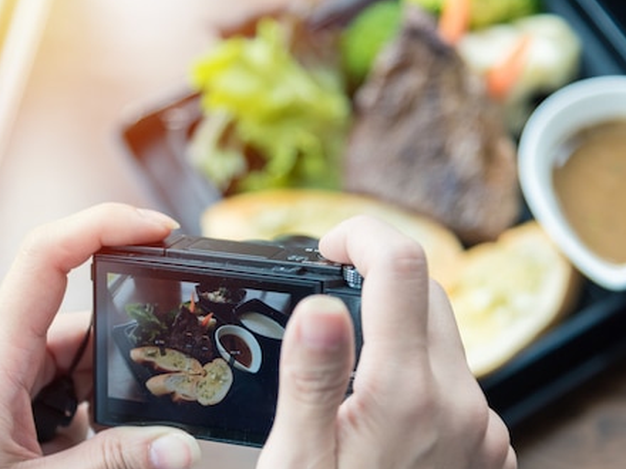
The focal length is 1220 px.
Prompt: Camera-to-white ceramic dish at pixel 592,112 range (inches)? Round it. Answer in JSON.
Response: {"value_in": 23}

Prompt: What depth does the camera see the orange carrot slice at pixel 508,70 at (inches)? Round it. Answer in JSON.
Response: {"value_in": 24}

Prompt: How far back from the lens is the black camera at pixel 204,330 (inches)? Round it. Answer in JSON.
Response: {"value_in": 18}

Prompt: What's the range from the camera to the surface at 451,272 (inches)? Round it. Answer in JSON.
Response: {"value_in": 23}

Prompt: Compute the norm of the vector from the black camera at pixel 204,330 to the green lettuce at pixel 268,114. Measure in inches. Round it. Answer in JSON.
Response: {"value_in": 8}

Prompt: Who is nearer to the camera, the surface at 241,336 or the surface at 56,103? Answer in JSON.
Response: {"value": "surface at 241,336"}

